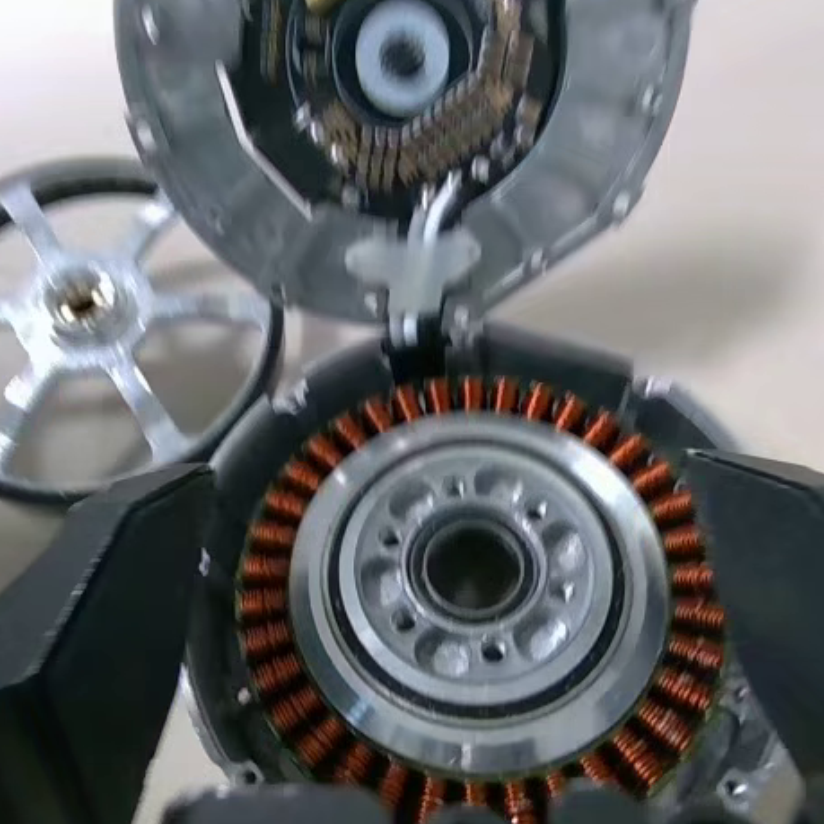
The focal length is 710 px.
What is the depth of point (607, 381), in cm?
12.9
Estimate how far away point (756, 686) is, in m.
0.085
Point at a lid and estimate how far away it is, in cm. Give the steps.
Position in the image: (309, 108)
Endpoints: (139, 147), (659, 147)
Size in the image = 659 - 139 = 520 px
Actual size ≈ 8.8 cm
Distance = focal length × actual size / size in the image = 710 × 8.8 / 520 = 12.0 cm
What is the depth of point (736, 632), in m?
0.089
